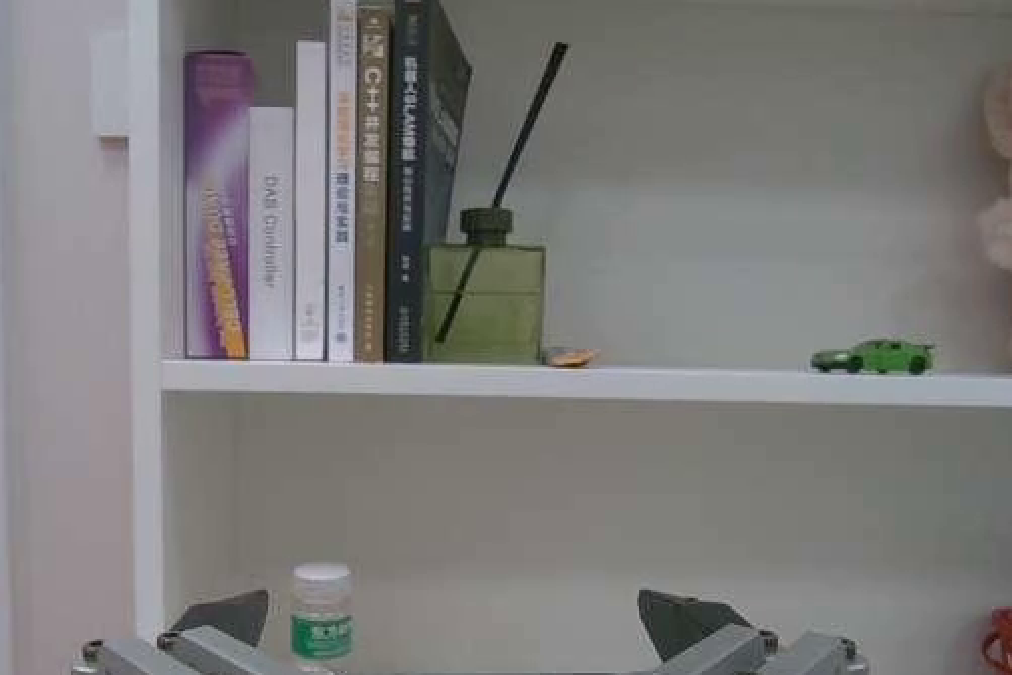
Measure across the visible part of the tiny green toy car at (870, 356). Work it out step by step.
Physical span ≈ 8.1 cm
Edges: (813, 355), (934, 358)
Span in the image = √((934 - 813)² + (358 - 355)²) = 121 px
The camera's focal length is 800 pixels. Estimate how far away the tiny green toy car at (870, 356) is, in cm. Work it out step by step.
Depth = focal length · physical span / span in the image = 800 · 8.1 / 121 = 53.6 cm
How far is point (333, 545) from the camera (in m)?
0.744
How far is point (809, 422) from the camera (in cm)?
74.6
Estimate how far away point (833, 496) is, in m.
0.754
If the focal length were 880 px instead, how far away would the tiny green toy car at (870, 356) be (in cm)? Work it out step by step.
Depth = focal length · physical span / span in the image = 880 · 8.1 / 121 = 58.9 cm
